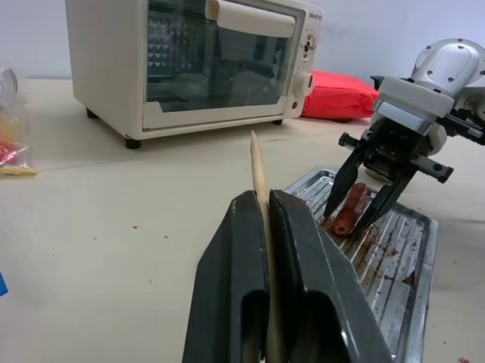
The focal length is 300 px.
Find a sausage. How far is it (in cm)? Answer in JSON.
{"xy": [351, 212], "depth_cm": 27.0}
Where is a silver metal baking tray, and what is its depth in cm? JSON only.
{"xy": [391, 255], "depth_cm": 24.7}
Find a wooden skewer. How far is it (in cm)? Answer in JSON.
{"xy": [275, 349], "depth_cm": 6.5}
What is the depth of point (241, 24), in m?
0.34
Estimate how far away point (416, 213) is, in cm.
31.3
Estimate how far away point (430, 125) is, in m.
0.23
